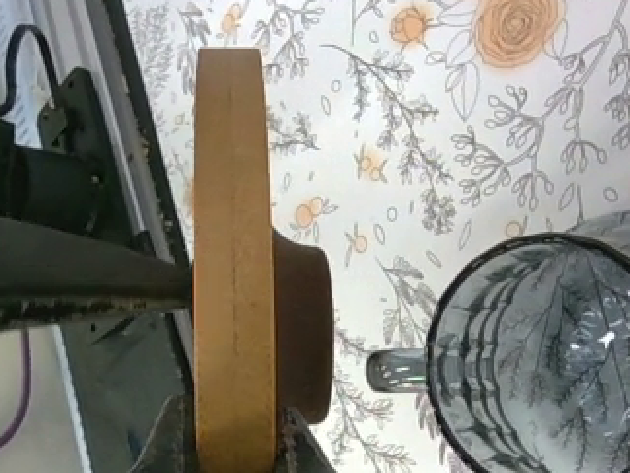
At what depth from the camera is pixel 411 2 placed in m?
0.39

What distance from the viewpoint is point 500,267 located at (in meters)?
0.24

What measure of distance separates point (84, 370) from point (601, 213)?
1.209 feet

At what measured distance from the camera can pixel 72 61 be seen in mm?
587

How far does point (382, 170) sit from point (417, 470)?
0.477 ft

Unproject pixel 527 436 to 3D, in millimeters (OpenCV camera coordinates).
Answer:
(89, 84, 319)

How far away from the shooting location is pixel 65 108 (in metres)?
0.57

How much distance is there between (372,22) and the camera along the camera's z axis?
0.40 m

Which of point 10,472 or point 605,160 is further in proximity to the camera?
point 10,472

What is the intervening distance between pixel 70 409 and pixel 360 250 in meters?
0.28

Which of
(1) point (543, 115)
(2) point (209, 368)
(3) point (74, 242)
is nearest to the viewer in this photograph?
(2) point (209, 368)

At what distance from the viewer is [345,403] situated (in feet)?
1.25

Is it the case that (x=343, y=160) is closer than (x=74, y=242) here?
No

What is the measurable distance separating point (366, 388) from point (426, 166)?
110 millimetres

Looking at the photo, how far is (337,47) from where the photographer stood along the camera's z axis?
41.3cm

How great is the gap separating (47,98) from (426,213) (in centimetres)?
36.4

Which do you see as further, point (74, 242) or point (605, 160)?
point (605, 160)

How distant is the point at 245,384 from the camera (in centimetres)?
10.8

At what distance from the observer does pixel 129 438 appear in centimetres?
48.8

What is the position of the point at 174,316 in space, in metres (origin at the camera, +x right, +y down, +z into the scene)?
(-0.091, 0.052, 0.486)

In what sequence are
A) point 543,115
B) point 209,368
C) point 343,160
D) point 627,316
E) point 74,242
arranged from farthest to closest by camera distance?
point 343,160 → point 543,115 → point 627,316 → point 74,242 → point 209,368

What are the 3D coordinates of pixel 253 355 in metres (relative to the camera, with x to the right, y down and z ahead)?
(-0.009, 0.017, 0.108)
